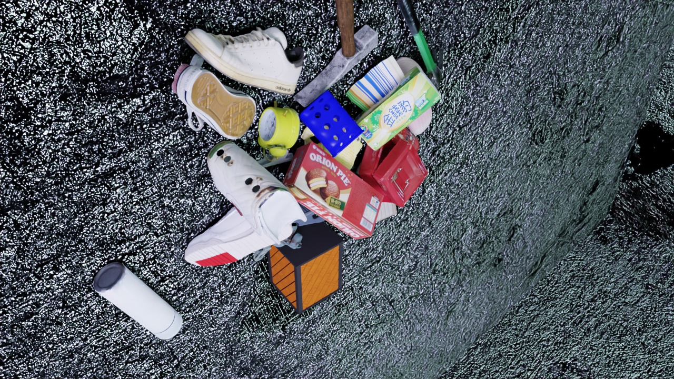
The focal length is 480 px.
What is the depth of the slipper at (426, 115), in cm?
120.6
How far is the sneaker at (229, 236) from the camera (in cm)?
104.0
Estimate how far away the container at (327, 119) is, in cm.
101.9
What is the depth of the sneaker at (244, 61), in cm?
84.3
